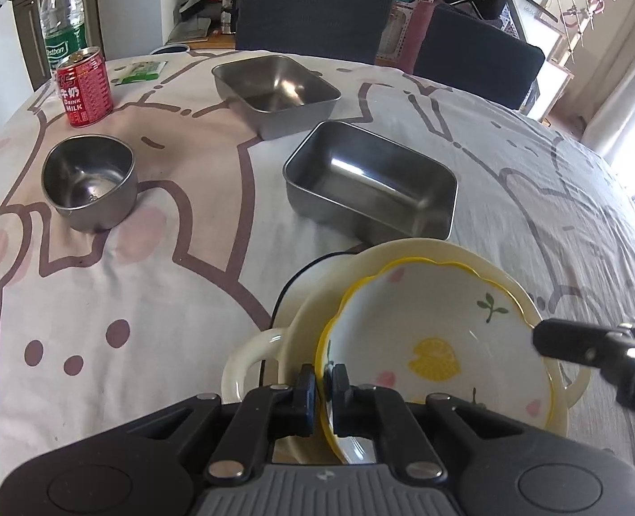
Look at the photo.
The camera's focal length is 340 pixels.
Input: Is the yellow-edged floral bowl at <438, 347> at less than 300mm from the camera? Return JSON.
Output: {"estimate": true}
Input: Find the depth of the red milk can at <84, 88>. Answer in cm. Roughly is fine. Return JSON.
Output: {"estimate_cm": 29}
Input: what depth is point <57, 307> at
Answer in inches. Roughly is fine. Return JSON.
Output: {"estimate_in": 8}
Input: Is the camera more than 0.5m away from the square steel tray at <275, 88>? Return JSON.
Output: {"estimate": false}
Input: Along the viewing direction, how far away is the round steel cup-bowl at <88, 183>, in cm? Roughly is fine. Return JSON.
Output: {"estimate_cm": 27}
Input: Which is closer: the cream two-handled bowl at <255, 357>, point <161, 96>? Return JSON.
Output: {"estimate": "cream two-handled bowl at <255, 357>"}
